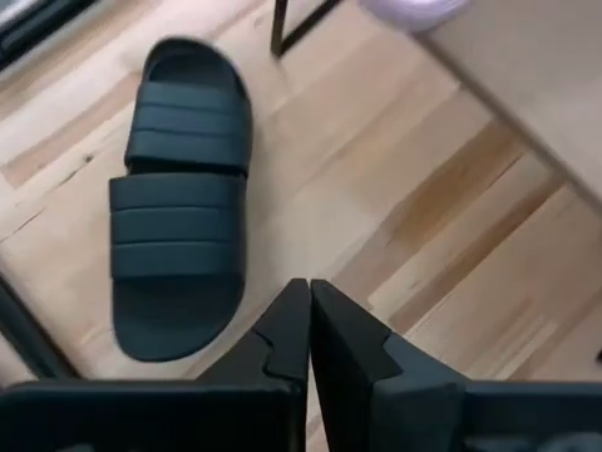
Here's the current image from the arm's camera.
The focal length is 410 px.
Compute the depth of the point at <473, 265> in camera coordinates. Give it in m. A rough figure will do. 0.38 m
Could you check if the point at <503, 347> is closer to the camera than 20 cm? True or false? false
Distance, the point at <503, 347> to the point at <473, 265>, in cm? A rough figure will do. 8 cm
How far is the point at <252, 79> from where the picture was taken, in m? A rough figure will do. 0.38 m
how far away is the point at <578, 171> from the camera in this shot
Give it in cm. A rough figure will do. 24 cm
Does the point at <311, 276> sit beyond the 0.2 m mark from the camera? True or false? true
